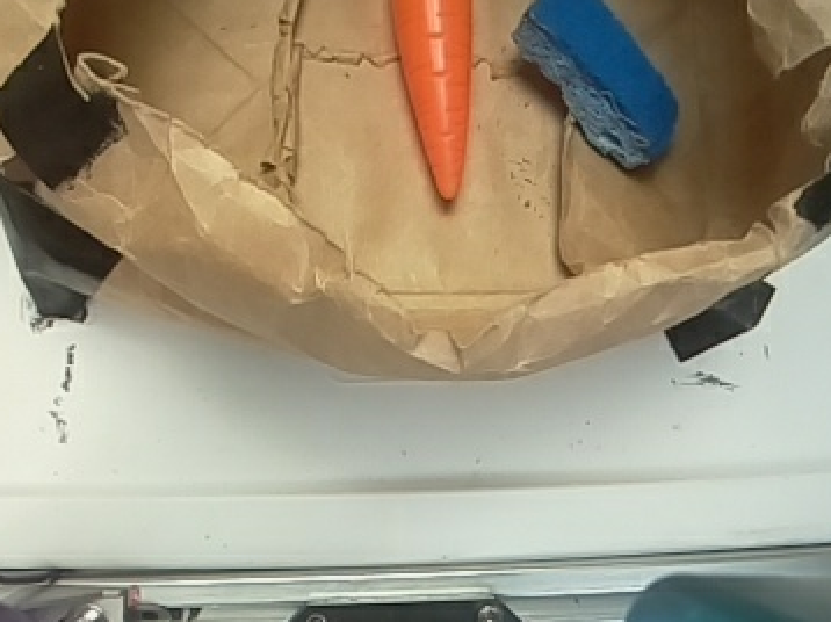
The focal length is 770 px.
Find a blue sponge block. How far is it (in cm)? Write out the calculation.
Position in the image: (618, 100)
Edges: (565, 95), (633, 43)
Span in the image = √((633 - 565)² + (95 - 43)²) = 86 px
Real span ≈ 3.0 cm
Depth = focal length × real span / span in the image = 770 × 3.0 / 86 = 26.9 cm
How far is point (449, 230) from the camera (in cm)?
28.6
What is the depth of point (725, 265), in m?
0.162
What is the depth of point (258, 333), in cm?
19.7
